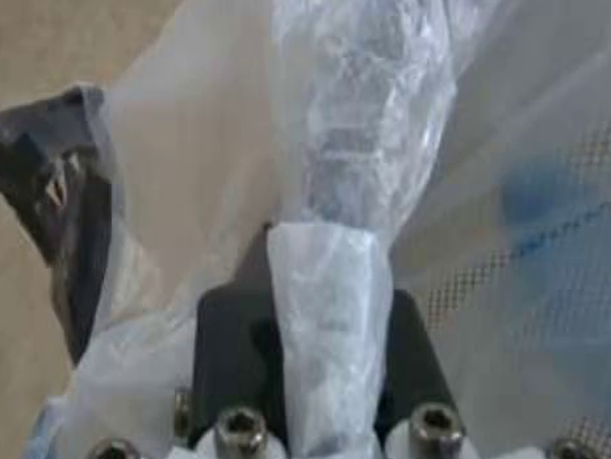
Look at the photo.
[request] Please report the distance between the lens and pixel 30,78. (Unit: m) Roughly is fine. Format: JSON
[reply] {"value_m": 0.52}
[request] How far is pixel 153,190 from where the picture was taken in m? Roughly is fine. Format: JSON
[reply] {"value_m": 0.18}
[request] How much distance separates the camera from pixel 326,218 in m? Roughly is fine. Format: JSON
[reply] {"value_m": 0.11}
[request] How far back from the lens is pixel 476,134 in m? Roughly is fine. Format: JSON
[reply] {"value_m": 0.20}
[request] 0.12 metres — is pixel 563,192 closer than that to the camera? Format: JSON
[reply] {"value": false}
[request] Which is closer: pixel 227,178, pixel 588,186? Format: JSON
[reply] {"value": "pixel 227,178"}
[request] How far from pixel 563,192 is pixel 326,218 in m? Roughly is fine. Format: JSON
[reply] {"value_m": 0.13}
